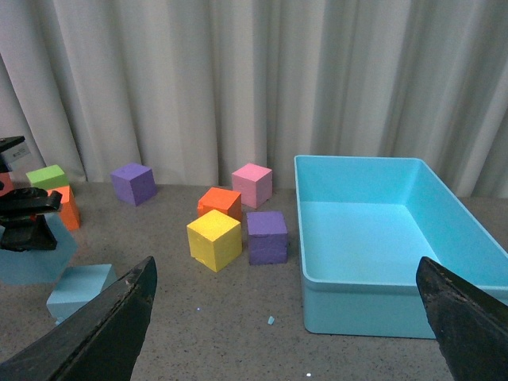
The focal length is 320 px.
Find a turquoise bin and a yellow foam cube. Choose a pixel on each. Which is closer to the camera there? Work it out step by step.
Turquoise bin: pixel (375, 214), depth ≈ 60.8 cm
Yellow foam cube: pixel (214, 234), depth ≈ 45.6 cm
Compare the depths: 45.6 < 60.8
Closer to the camera: yellow foam cube
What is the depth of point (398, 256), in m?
0.504
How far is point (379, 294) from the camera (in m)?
0.330
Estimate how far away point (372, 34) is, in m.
0.574
